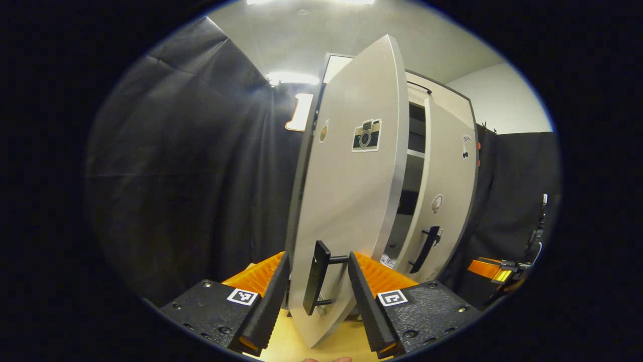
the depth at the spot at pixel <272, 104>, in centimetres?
It's about 75.9 cm away.
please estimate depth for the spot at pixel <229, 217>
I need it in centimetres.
It's about 60.0 cm away.
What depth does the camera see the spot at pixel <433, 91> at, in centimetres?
I'd estimate 31.9 cm.
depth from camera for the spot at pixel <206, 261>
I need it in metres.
Somewhere near 0.456 m.
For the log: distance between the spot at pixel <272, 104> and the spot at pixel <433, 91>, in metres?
0.773 m
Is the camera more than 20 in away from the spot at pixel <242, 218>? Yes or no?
yes
